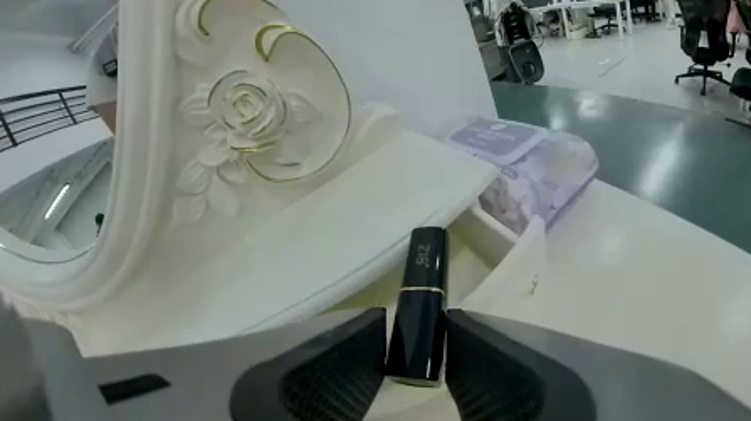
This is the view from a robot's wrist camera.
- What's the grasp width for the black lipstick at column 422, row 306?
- about 22 millimeters
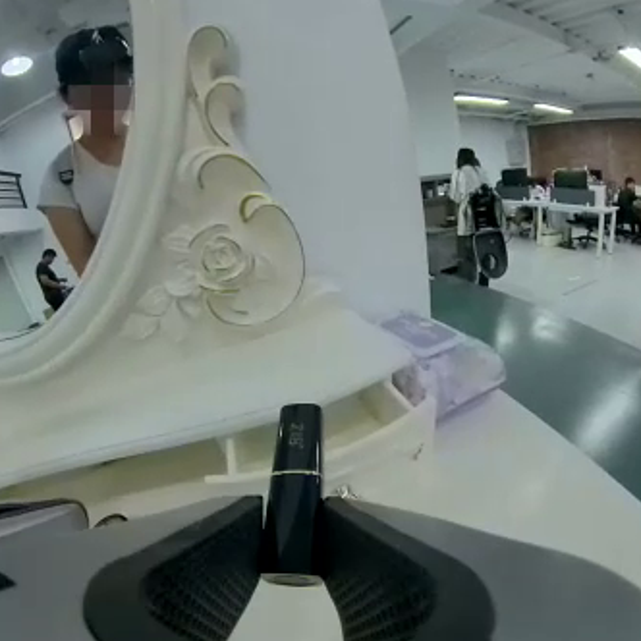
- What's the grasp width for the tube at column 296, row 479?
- about 22 millimeters
